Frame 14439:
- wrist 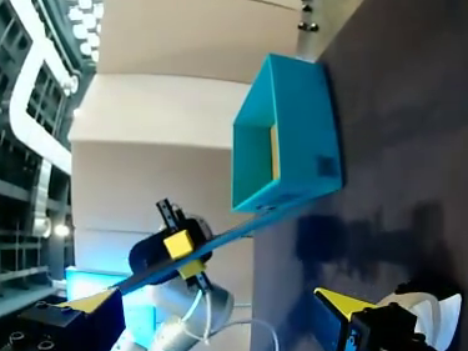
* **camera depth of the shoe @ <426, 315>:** 19 centimeters
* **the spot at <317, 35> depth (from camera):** 200 centimeters
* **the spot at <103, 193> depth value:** 174 centimeters
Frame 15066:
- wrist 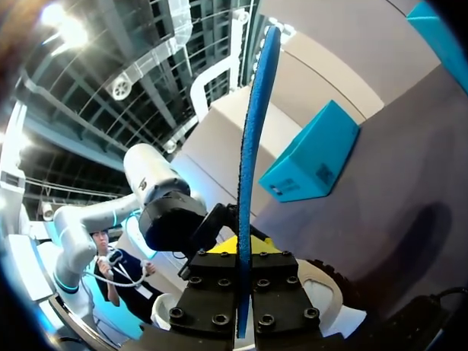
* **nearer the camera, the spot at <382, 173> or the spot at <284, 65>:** the spot at <382, 173>
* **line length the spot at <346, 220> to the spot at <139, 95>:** 564 centimeters
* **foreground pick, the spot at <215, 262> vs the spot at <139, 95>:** the spot at <215, 262>
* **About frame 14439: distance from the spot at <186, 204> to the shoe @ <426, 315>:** 180 centimeters
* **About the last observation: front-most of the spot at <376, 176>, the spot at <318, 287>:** the spot at <318, 287>
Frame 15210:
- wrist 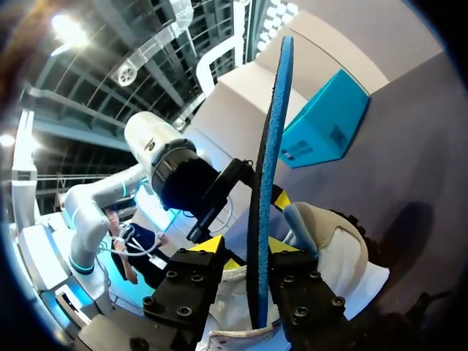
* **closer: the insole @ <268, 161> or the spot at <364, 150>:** the insole @ <268, 161>
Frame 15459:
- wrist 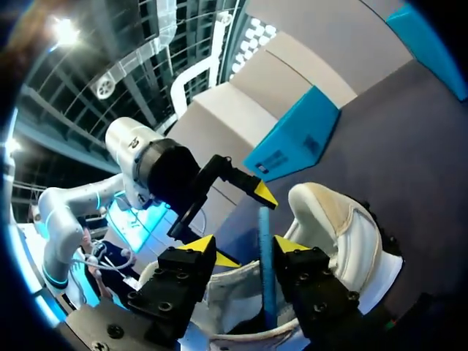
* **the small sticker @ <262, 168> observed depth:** 61 centimeters
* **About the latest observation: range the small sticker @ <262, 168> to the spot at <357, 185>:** 43 centimeters
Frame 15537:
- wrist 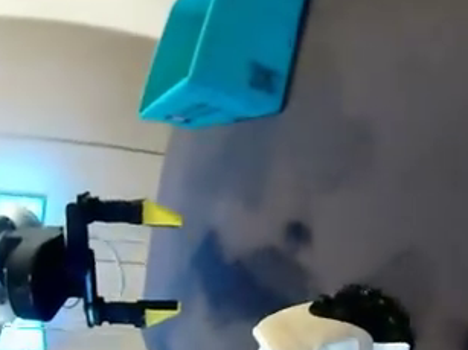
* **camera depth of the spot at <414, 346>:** 20 centimeters
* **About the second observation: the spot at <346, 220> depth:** 22 centimeters
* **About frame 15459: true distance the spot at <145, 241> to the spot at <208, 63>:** 536 centimeters
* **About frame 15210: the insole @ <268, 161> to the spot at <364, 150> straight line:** 31 centimeters
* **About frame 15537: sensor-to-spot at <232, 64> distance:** 41 centimeters
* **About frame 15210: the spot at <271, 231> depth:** 40 centimeters
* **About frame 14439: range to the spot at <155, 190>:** 182 centimeters
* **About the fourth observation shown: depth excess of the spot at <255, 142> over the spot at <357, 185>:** 156 centimeters
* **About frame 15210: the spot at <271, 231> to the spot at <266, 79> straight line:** 198 centimeters
